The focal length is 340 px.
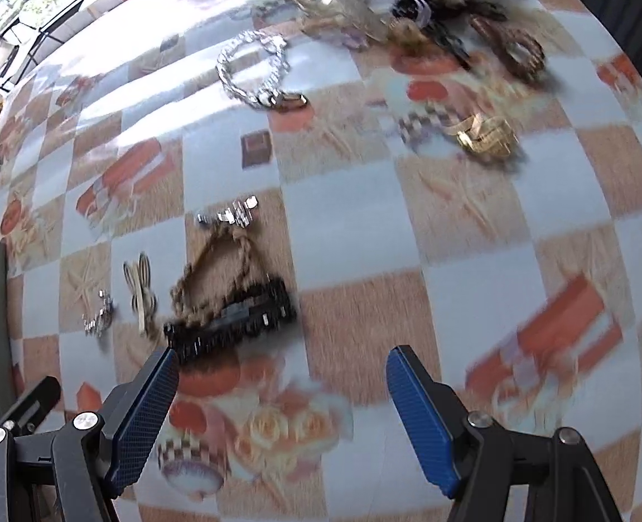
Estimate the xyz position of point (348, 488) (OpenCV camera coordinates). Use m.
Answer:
(0.018, 0.118, 0.150)

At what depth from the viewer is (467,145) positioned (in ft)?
0.584

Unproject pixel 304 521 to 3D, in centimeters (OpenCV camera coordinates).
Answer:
(-0.5, 14.3, 14.9)

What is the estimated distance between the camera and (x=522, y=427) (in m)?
0.141

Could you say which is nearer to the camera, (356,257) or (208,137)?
(356,257)

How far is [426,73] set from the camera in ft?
0.641

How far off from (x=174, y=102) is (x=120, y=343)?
0.613 ft

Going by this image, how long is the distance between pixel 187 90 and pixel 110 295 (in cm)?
16.8

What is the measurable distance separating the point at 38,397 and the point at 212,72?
0.844ft

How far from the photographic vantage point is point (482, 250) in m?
0.166

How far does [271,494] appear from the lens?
0.512 ft

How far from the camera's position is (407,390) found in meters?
0.095

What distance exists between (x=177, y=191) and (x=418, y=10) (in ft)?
0.722

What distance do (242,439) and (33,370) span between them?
20.9 cm

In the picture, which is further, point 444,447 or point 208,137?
point 208,137

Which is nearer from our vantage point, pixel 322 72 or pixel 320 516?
pixel 320 516

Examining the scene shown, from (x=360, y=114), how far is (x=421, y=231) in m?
0.082

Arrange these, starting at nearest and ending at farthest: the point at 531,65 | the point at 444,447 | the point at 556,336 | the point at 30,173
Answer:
the point at 444,447
the point at 556,336
the point at 531,65
the point at 30,173

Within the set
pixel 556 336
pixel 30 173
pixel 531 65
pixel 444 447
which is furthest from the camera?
pixel 30 173

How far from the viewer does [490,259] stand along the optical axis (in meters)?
0.165

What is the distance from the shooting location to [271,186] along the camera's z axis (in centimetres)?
19.8

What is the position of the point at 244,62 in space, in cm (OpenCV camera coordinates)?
(-5.5, -15.3, 22.7)

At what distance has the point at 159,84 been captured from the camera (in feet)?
0.798
